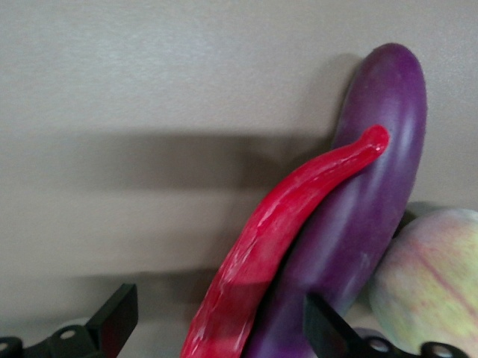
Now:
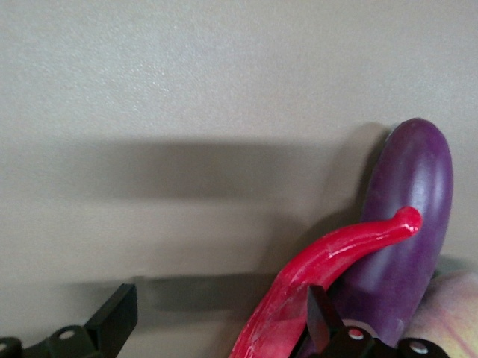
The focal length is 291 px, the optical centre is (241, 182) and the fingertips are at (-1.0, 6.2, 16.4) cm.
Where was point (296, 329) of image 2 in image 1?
[267, 271]
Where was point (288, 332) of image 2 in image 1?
[259, 274]
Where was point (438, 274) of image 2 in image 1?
[417, 215]
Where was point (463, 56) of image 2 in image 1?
out of view
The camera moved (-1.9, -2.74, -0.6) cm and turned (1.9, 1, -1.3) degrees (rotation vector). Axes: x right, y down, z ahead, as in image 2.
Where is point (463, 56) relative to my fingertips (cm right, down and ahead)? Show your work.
Same point in image 1: out of view, so can't triangulate
Depth by eye ≈ 15.7 cm
Right of the camera ≈ 12.1 cm
Down from the camera ≈ -6.9 cm
Offset = (right, down, depth) - fingertips = (12.1, -6.9, 15.7) - (-1.0, 6.2, 16.4) = (13.1, -13.1, -0.7) cm
Would the fingertips close on that exact spot? no
